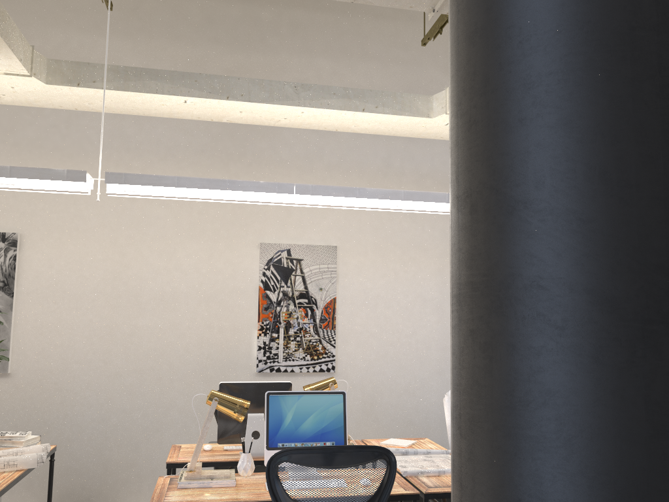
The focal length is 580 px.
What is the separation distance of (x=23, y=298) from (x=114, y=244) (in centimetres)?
86

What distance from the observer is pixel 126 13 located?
5365mm

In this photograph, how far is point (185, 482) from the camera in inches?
121

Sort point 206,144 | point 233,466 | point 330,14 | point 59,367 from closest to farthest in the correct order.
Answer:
point 233,466, point 59,367, point 206,144, point 330,14

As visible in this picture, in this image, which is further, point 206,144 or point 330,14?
point 330,14

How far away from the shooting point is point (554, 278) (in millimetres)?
1029

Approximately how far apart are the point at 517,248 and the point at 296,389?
4.49 metres

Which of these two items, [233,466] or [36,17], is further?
[36,17]

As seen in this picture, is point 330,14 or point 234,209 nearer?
point 234,209

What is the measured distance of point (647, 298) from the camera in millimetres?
991

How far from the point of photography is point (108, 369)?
5030 mm

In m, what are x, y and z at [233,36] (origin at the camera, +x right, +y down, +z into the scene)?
(-0.97, -2.14, 5.55)

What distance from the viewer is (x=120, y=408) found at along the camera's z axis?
502 cm

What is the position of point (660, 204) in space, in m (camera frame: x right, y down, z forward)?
(0.57, -0.10, 1.01)

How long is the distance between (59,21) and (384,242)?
11.8ft

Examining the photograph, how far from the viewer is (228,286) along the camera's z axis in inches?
209

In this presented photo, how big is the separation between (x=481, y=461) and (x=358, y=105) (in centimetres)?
336

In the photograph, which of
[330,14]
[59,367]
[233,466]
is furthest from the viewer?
[330,14]

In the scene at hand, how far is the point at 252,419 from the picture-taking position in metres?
3.82

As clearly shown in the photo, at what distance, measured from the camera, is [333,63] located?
5.73 m

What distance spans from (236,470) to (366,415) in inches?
57.8

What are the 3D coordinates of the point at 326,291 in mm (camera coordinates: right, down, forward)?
(-77, 299, 5436)

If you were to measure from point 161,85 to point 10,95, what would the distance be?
1.04 metres
